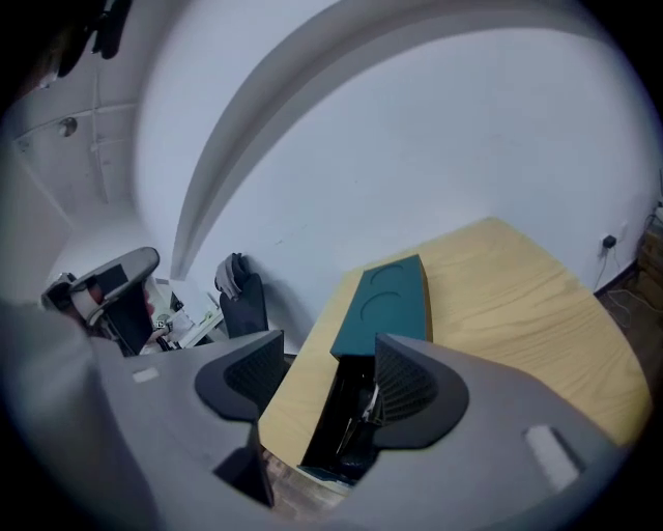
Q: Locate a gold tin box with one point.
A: Gold tin box not visible
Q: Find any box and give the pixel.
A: column 393, row 301
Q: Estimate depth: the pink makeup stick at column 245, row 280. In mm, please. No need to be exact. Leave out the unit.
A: Not in the image
